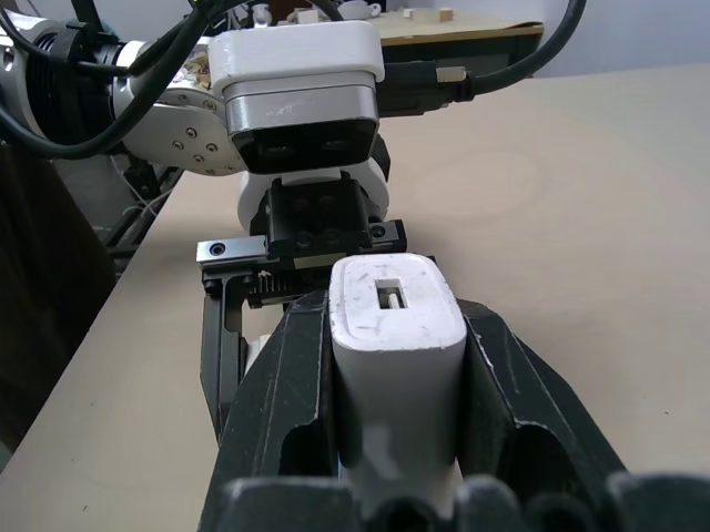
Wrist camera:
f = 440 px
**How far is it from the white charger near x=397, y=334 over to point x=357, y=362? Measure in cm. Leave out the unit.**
0.8

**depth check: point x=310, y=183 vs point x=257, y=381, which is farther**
point x=310, y=183

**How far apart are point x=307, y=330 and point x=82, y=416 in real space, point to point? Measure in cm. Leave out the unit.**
14.9

